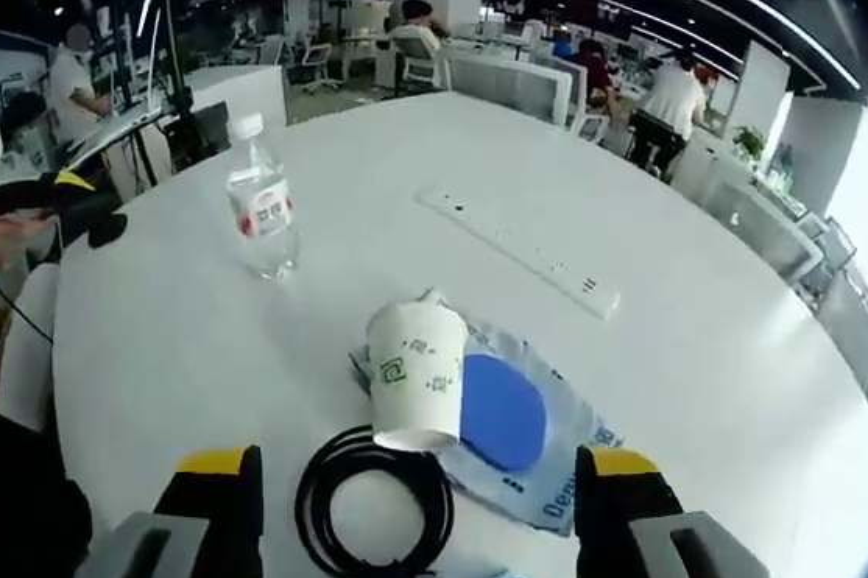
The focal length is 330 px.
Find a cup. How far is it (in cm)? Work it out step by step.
Position in the image: (418, 368)
Edge pixels: (367, 368), (463, 372)
Size in pixels = √((463 - 367)² + (372 - 368)²) = 96 px
Real size ≈ 6.3 cm
Depth = focal length · real size / size in pixels = 330 · 6.3 / 96 = 21.7 cm
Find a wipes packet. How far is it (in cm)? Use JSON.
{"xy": [532, 430], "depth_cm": 23.2}
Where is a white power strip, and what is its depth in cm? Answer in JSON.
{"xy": [516, 248], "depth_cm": 39.9}
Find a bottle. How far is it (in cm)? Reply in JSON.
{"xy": [264, 212], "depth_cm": 27.4}
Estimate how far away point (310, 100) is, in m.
3.259
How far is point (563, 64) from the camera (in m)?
1.530
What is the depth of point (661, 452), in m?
0.225
